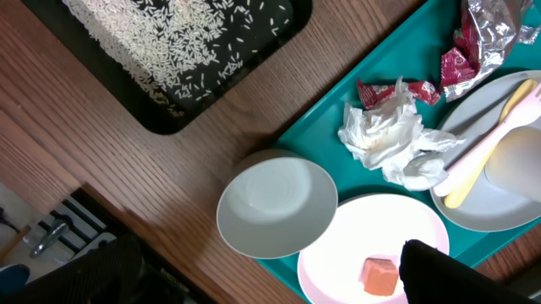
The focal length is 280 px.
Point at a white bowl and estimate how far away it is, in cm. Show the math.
Pixel: (279, 199)
Edges: (252, 256), (301, 157)
Apparent size = sqrt((301 - 252)^2 + (256 - 157)^2) = 110 px
True size: about 11.6 cm
Distance from the camera = focal length * true size / apparent size = 280 * 11.6 / 110 = 29.5 cm
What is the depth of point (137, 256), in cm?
9.4
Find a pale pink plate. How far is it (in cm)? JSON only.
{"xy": [380, 219], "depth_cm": 33.4}
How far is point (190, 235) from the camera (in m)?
0.335
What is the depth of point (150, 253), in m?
0.340
